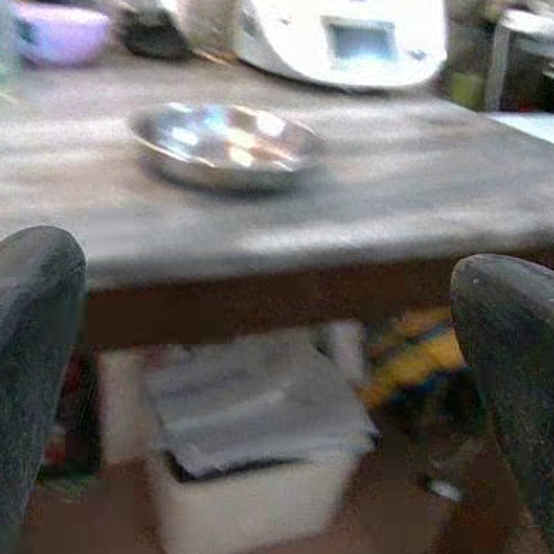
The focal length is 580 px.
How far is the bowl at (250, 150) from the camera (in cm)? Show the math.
Real size ≈ 14.5 cm
Opposite edges: (136, 137), (319, 158)
Size in the image = √((319 - 136)² + (158 - 137)²) = 184 px
Depth = focal length · real size / size in the image = 580 · 14.5 / 184 = 45.7 cm
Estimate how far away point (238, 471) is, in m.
0.823
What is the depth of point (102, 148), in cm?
47.8
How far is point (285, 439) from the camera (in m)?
0.832
